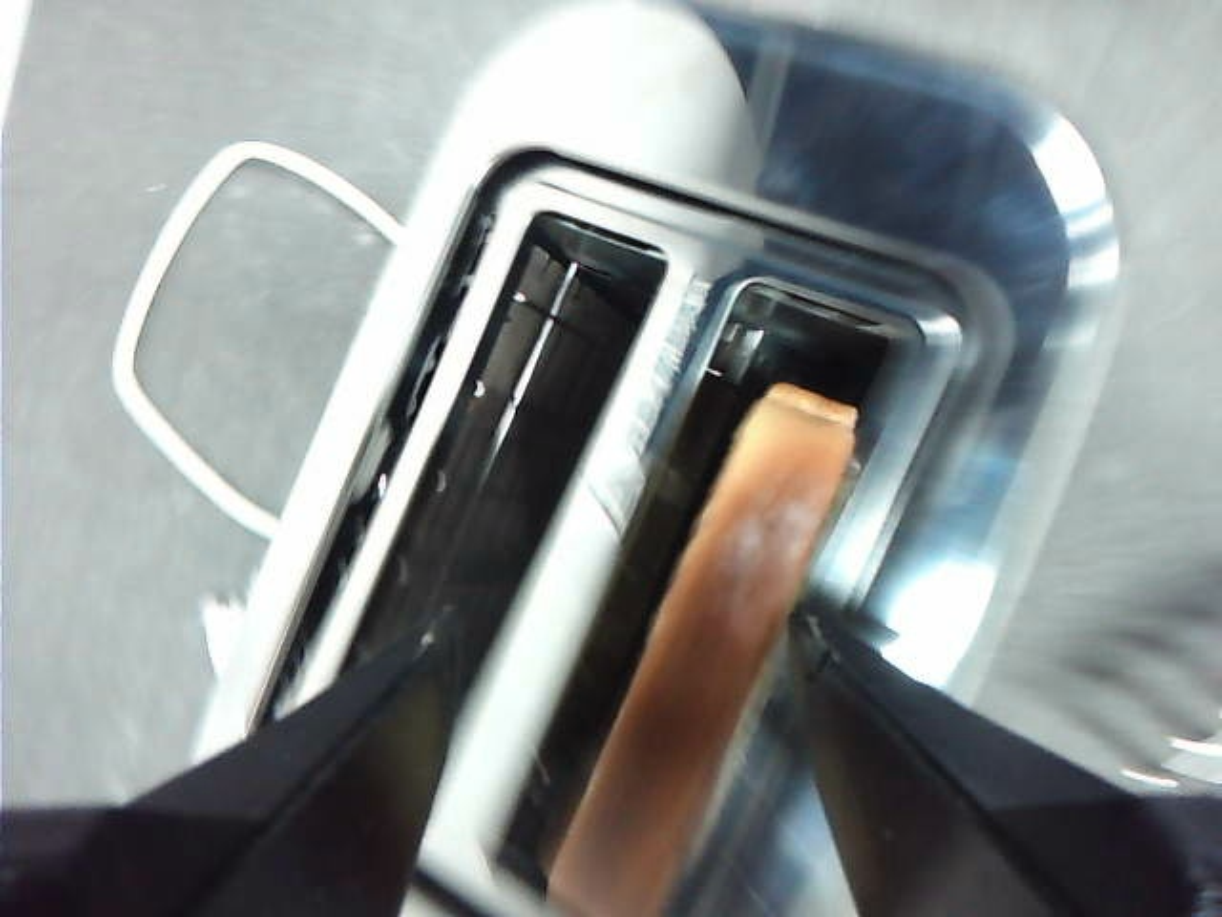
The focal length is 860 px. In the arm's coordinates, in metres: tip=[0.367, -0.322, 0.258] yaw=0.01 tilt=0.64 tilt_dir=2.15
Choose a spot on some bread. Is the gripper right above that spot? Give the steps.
Bread: at (737, 631)
Where the gripper would land: (687, 657)
Gap right in the image ≈ 0.008 m
Gap up in the image ≈ 0.004 m
Image right, in the arm's axes = (cos(yaw), sin(yaw)) = (cos(0.01), sin(0.01)) = (1.000, 0.010)
Image up, in the arm's axes = (-sin(yaw), cos(yaw)) = (-0.010, 1.000)
Move = gap right · image right + gap up · image up = 0.008 · (1.000, 0.010) + 0.004 · (-0.010, 1.000) = (0.008, 0.004) m
New position = tip + move = (0.367, -0.322) + (0.008, 0.004) = (0.375, -0.318) m
Length of the move = √(0.008² + 0.004²) = 0.009 m
Lined up (within 0.02 m)? 0.009 < 0.02, so yes
